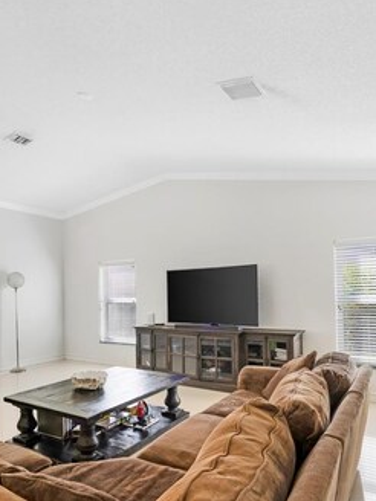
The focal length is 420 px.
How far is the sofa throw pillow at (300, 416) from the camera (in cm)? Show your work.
Opposite edges: (288, 373), (321, 435)
Physical size ≈ 25.3 cm
Size in pixels = √((321 - 288)² + (435 - 373)²) = 70 px
Depth = focal length × physical size / size in pixels = 420 × 25.3 / 70 = 151.8 cm
